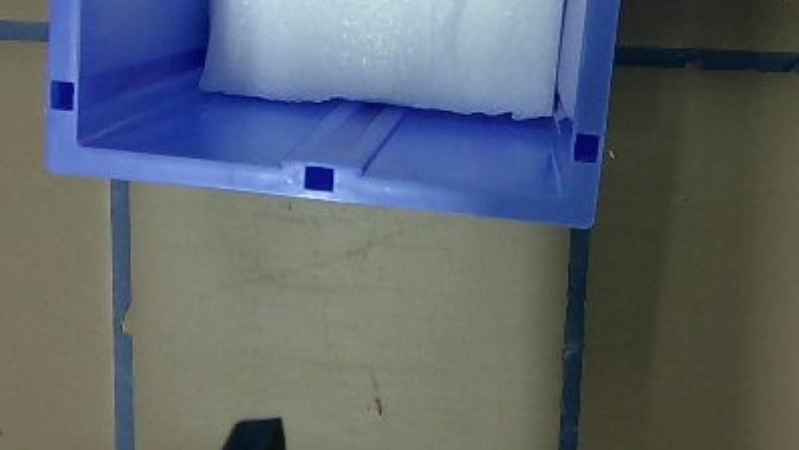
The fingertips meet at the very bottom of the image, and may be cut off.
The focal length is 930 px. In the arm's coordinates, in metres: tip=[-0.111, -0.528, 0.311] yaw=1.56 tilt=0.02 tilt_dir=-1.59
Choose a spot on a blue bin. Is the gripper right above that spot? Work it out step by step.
Blue bin: at (131, 113)
Where the gripper would land: (537, 209)
Error right in the image ~ -0.161 m
Error up in the image ~ 0.033 m
Image right, in the arm's axes = (cos(yaw), sin(yaw)) = (cos(1.56), sin(1.56)) = (0.011, 1.000)
Image up, in the arm's axes = (-sin(yaw), cos(yaw)) = (-1.000, 0.011)
Move = error right * image right + error up * image up = -0.161 * (0.011, 1.000) + 0.033 * (-1.000, 0.011) = (-0.035, -0.161) m
Goal = tip + move = (-0.111, -0.528) + (-0.035, -0.161) = (-0.146, -0.689) m
Length of the move = sqrt((-0.035)**2 + (-0.161)**2) = 0.165 m
Lined up (within 0.02 m)? 0.165 >= 0.02, so no
